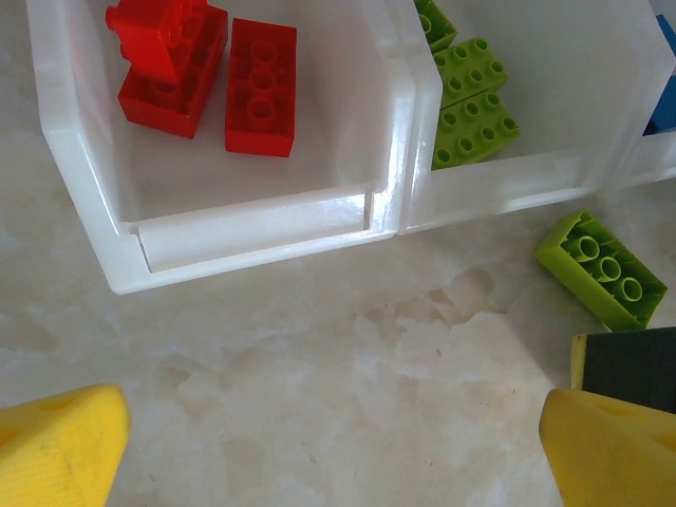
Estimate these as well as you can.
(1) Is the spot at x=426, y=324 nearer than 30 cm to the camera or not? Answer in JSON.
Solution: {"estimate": true}
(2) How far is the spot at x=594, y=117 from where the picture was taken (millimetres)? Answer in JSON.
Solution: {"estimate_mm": 198}
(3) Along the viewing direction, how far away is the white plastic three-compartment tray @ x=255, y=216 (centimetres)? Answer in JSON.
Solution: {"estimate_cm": 16}
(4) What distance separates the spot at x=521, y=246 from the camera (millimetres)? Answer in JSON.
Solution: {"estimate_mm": 237}
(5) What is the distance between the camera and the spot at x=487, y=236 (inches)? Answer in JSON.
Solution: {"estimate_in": 9}
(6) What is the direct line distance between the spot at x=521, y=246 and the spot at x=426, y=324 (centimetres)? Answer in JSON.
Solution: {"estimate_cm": 8}
